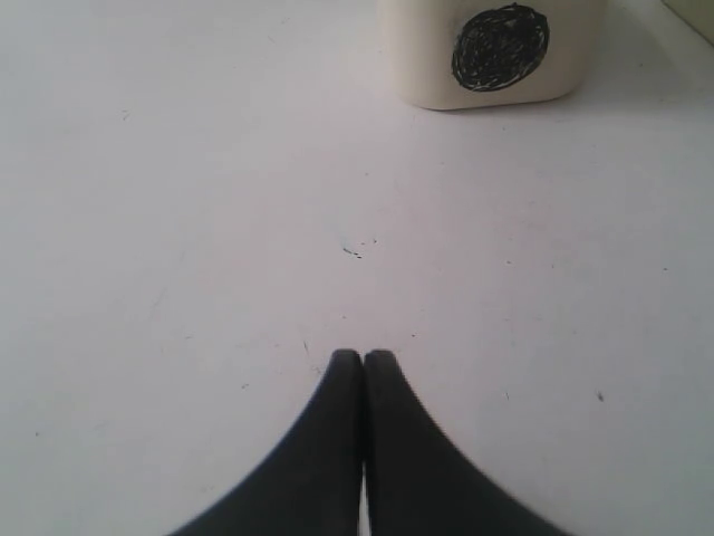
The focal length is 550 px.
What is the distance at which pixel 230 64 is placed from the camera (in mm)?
505

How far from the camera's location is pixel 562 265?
0.304 metres

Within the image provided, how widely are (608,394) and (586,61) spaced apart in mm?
259

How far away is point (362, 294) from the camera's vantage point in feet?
0.971

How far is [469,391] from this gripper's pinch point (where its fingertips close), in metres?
0.144

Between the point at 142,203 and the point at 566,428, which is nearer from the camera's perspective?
the point at 566,428

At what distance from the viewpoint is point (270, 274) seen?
31.1 centimetres

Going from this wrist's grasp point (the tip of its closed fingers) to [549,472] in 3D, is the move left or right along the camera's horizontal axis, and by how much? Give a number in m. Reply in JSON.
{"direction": "right", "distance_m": 0.076}

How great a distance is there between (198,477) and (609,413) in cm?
17.6

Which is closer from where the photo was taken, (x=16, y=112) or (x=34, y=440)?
(x=34, y=440)

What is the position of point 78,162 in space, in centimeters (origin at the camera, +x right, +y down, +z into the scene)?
(-20.1, -5.9, 40.3)

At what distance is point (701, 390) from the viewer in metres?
0.246

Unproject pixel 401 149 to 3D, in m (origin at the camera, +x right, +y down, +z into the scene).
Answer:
(0.033, -0.068, 0.394)

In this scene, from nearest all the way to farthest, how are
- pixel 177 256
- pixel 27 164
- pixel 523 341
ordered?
pixel 523 341, pixel 177 256, pixel 27 164

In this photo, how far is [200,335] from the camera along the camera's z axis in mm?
282

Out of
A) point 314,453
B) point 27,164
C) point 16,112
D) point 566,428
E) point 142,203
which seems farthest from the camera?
point 16,112

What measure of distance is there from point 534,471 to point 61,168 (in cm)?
36.3

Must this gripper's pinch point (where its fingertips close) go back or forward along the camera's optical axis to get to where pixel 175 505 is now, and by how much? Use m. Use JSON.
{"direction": "forward", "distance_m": 0.101}

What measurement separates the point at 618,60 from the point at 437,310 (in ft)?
1.045

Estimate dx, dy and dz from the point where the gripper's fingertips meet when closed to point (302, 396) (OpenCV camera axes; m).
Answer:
(-0.026, 0.039, 0.132)

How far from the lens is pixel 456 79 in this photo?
39.5 centimetres

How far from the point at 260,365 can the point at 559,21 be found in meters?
0.292

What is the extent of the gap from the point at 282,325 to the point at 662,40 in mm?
434

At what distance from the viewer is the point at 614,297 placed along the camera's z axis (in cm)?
28.6

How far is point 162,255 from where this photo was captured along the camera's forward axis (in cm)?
32.7

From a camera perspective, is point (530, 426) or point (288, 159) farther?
point (288, 159)

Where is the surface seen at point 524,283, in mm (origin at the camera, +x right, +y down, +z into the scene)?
(91, 21, 296)
